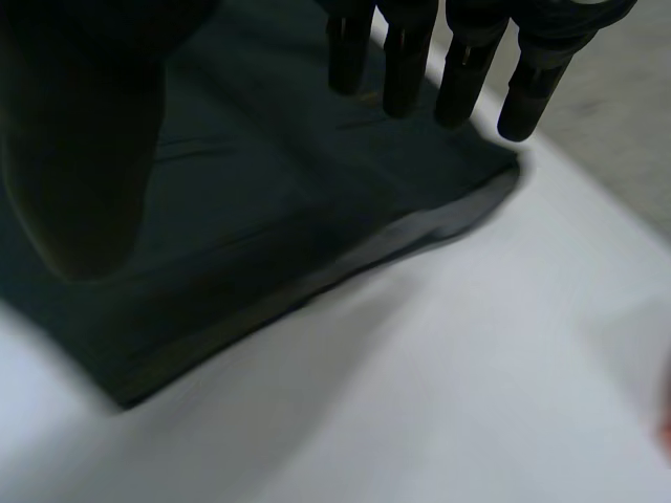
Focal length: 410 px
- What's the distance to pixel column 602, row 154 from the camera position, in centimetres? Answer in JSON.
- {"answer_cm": 60.7}
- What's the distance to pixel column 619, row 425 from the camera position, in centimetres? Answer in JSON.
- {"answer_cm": 29.0}
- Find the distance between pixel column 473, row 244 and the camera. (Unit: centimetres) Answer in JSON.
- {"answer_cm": 35.6}
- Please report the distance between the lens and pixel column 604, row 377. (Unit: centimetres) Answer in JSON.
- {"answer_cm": 31.9}
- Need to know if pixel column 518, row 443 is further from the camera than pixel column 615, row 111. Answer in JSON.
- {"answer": false}
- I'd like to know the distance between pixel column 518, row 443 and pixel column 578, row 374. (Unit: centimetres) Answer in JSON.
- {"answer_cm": 10.1}
